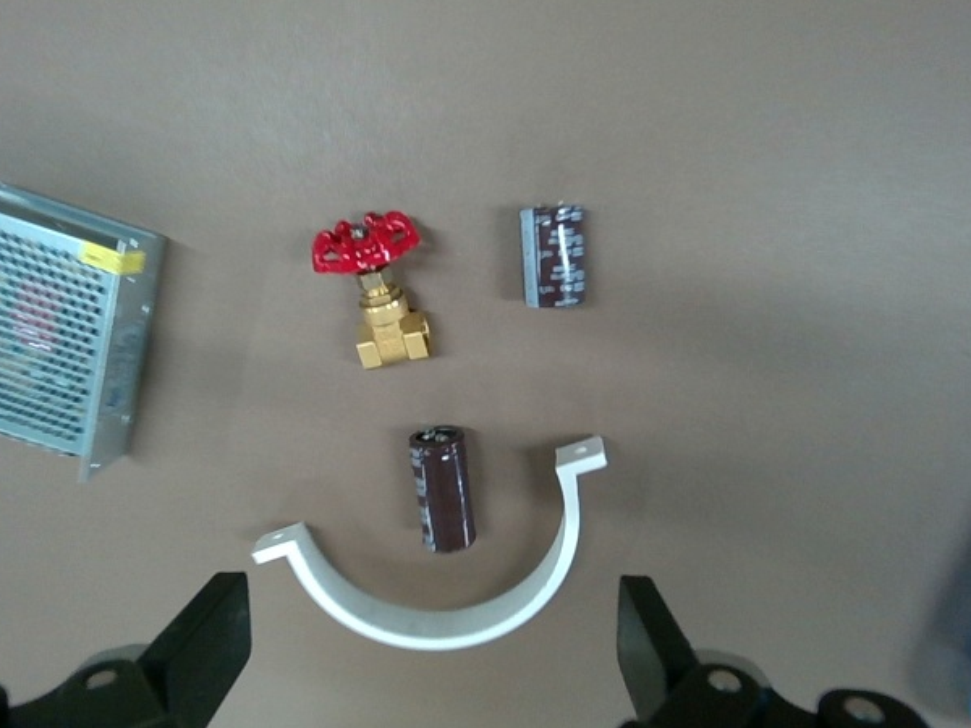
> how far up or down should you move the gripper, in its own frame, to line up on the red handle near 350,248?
4 in up
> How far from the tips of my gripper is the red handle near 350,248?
About 7 in
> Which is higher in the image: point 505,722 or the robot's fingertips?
The robot's fingertips
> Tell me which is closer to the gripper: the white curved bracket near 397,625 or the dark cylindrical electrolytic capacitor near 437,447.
The dark cylindrical electrolytic capacitor
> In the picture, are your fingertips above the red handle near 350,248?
No
